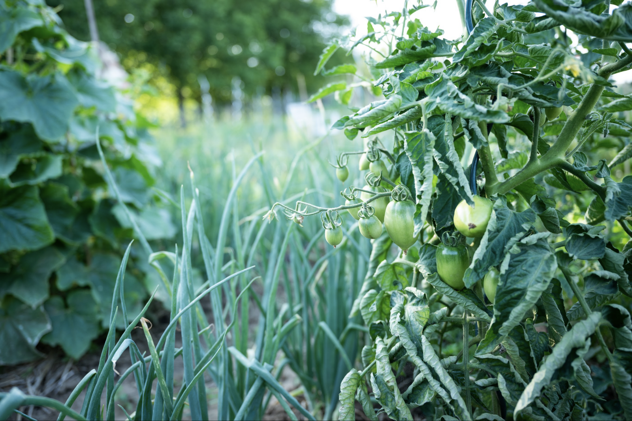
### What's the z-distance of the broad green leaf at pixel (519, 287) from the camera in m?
0.433

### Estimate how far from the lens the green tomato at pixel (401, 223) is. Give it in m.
0.476

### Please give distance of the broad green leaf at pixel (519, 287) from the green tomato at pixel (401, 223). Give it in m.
0.129

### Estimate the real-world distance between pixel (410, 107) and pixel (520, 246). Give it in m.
0.182

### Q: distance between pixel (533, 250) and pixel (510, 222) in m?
0.036

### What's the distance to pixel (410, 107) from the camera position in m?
0.476

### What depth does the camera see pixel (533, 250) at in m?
0.451

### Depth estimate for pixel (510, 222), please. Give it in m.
0.468

